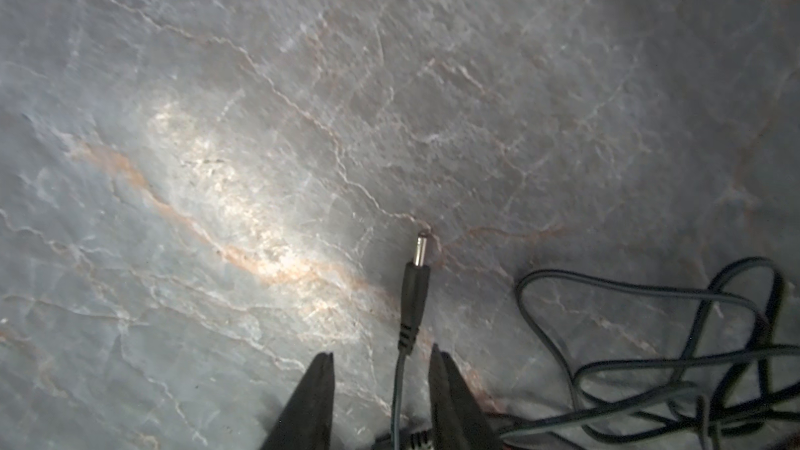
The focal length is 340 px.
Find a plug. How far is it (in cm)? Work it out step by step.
Position in the image: (417, 269)
Edges: (407, 355), (421, 232)
Apparent size = √((421 − 407)² + (355 − 232)²) = 124 px
True size ≈ 4.2 cm
Distance from the camera = focal length × true size / apparent size = 340 × 4.2 / 124 = 11.5 cm
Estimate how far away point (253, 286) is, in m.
0.117
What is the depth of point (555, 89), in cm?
9.6
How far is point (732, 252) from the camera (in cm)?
10.6
